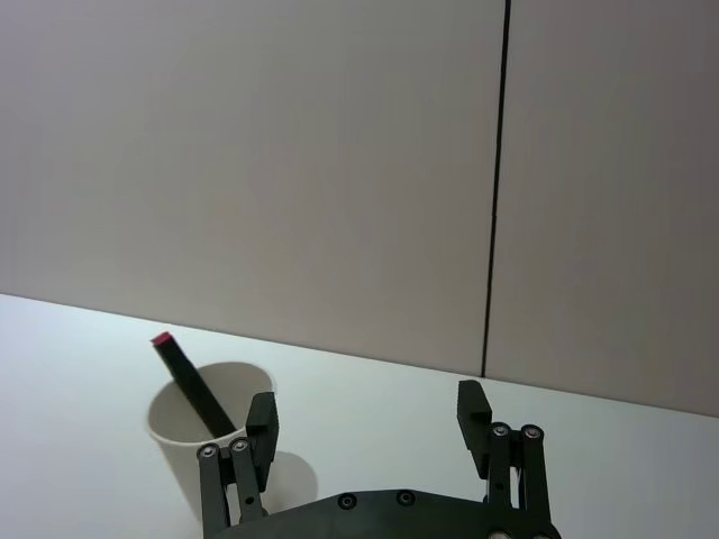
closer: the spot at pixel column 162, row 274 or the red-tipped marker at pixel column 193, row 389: The red-tipped marker at pixel column 193, row 389
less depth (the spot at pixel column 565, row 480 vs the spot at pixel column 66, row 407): The spot at pixel column 565, row 480
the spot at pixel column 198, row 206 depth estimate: 19.7 in
